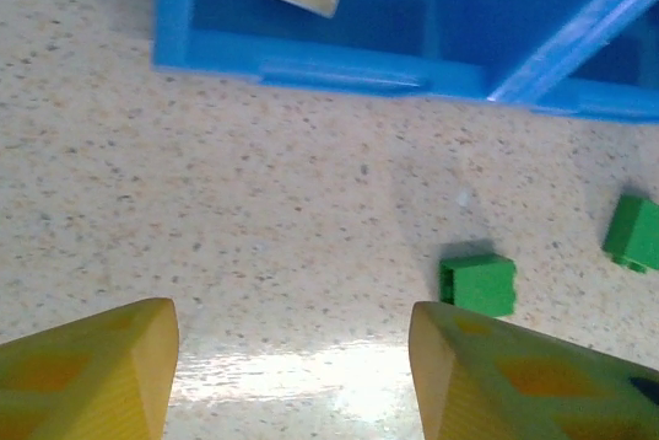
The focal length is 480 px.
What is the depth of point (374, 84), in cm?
20.2
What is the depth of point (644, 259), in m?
0.289
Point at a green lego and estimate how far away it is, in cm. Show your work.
Position in the image: (636, 243)
Edge pixels: (628, 267), (651, 202)
Span in pixels = √((651 − 628)² + (267 − 202)²) = 69 px
Physical span ≈ 4.2 cm
Distance from the camera = focal length × physical span ÷ span in pixels = 480 × 4.2 ÷ 69 = 29.2 cm
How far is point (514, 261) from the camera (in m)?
0.283
